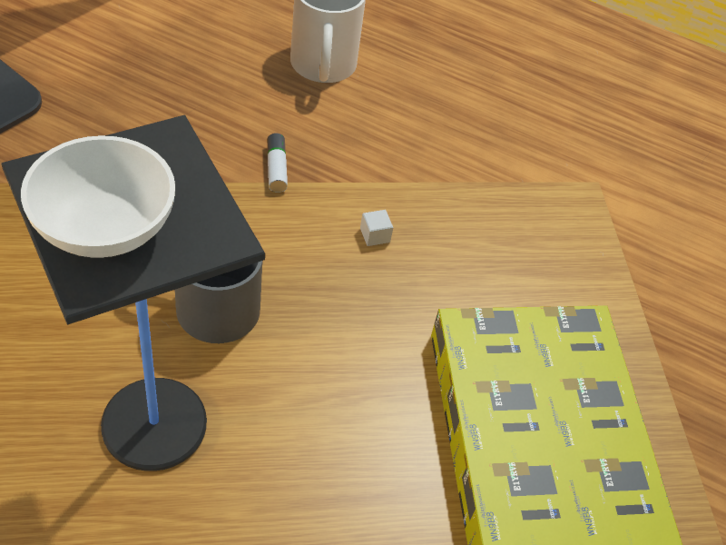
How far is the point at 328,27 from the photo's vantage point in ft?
3.30

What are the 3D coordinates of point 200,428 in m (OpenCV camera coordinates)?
(-0.130, 0.124, 0.788)

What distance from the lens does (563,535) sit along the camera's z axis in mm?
729

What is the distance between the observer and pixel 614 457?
2.542ft

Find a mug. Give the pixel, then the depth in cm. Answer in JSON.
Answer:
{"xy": [326, 38], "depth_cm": 100.0}

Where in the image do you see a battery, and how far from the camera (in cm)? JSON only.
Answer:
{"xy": [277, 163], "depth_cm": 96.5}

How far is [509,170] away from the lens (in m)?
1.02

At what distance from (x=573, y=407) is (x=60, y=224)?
1.437 ft

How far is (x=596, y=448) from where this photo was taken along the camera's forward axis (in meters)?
0.78

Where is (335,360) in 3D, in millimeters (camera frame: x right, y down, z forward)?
(-24, 76, 852)

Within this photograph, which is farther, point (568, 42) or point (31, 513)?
point (568, 42)

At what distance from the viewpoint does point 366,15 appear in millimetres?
1157

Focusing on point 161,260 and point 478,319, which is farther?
point 478,319

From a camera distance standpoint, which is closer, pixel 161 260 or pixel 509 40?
pixel 161 260

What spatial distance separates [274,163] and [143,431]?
30.8 centimetres

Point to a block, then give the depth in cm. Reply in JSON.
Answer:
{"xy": [376, 227], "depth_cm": 92.1}

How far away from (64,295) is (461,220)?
1.654ft

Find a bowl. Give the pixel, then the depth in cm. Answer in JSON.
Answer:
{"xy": [98, 195], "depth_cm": 58.6}

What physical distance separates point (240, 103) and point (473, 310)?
36.3cm

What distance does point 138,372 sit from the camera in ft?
2.70

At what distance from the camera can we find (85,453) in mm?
772
